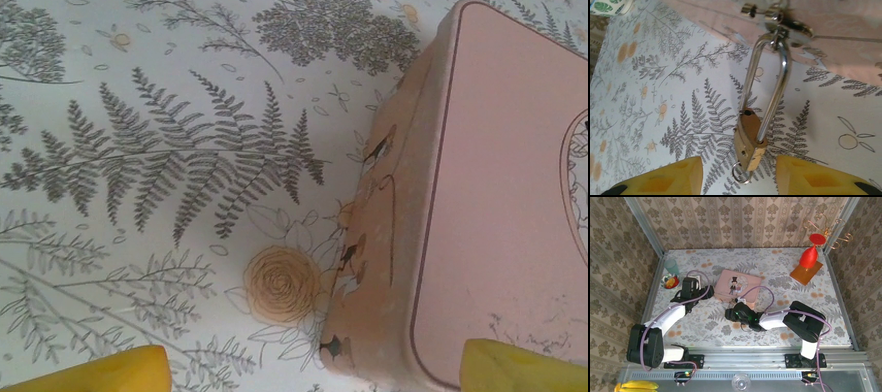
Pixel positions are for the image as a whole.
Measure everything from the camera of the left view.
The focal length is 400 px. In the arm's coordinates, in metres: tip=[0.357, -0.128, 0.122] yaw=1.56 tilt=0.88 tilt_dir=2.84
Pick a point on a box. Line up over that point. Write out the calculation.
Box: at (511, 174)
Going straight down, the gripper lands at: (241, 371)
Error right in the picture: about 0.088 m
Error up in the picture: about 0.072 m
Picture right, in the arm's axes = (cos(yaw), sin(yaw)) = (cos(1.56), sin(1.56)) = (0.011, 1.000)
Picture up, in the arm's axes = (-sin(yaw), cos(yaw)) = (-1.000, 0.011)
Move = error right * picture right + error up * picture up = 0.088 * (0.011, 1.000) + 0.072 * (-1.000, 0.011) = (-0.071, 0.089) m
Target = tip + move = (0.357, -0.128) + (-0.071, 0.089) = (0.286, -0.039) m
Distance to move = sqrt((-0.071)^2 + 0.089^2) = 0.114 m
Lined up already (within 0.02 m)? 0.114 >= 0.02, so no
